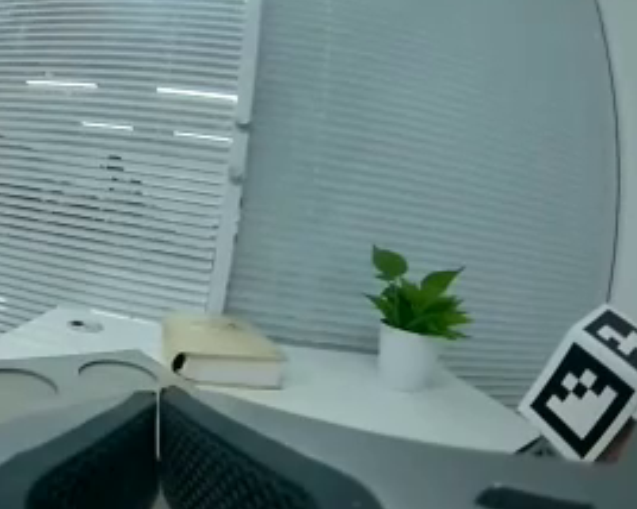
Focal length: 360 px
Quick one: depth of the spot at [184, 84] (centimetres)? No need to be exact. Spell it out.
sixty-six centimetres
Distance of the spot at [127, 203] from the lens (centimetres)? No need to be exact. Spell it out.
sixty-four centimetres
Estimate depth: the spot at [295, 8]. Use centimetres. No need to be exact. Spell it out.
seventy-two centimetres
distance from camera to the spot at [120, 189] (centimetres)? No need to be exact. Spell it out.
sixty-four centimetres
